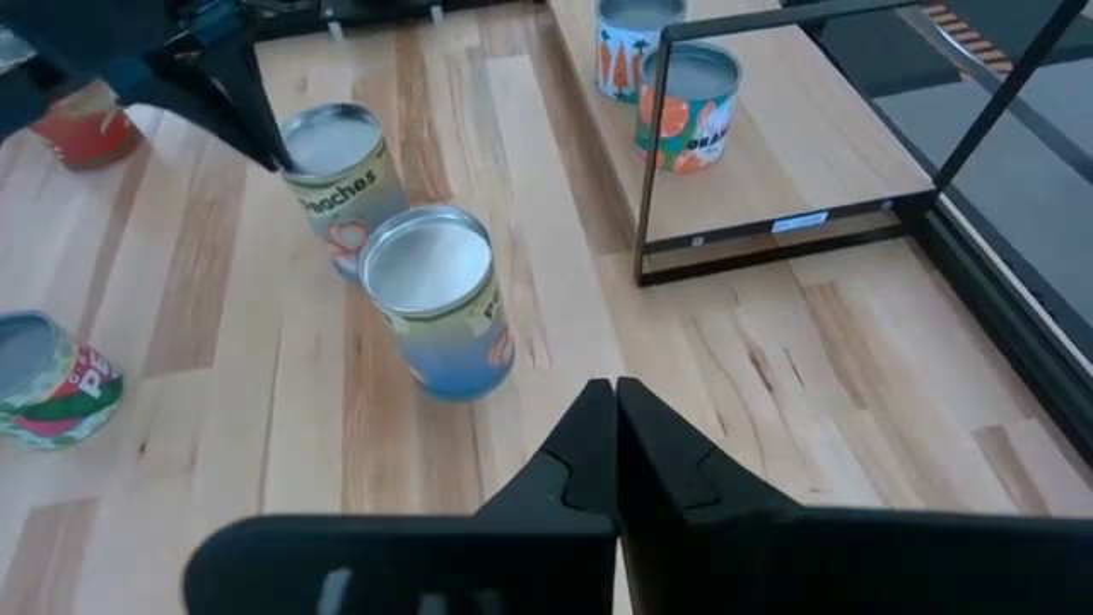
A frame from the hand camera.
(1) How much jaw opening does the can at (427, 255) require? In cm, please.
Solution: 5.8
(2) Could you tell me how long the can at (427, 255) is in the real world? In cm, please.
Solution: 11.4
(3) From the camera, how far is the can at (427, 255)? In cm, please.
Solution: 28.4
